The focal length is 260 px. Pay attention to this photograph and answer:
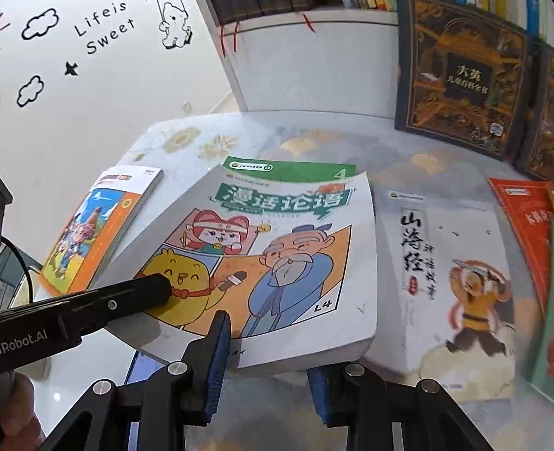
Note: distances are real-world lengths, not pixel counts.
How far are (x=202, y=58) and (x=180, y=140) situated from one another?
1787 mm

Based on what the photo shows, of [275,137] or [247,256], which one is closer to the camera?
[247,256]

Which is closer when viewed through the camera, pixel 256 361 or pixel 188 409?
pixel 188 409

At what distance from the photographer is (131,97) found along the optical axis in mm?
1267

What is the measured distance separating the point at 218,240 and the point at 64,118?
1.381 metres

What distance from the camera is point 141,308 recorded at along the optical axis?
112mm

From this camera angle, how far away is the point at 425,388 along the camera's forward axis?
0.198 ft

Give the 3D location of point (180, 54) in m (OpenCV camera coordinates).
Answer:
(-0.681, -1.295, 1.499)

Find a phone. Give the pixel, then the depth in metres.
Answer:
(140, 370), 0.198 metres

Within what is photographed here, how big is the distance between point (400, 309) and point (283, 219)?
127mm

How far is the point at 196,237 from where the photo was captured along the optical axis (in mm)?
184

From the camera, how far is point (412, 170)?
0.298 m

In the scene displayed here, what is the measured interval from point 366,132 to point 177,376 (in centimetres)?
39.3

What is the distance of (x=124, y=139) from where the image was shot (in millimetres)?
1314

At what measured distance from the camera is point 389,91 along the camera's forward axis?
1.114 feet

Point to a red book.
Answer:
[525, 227]

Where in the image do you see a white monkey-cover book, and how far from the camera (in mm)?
(451,276), 199 mm

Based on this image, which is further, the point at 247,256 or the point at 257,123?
the point at 257,123

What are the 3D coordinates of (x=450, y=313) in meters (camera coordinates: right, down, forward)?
(0.156, 0.072, 0.180)

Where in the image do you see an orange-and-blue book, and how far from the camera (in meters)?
(94, 231), 0.343 meters

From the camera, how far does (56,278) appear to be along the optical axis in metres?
0.302
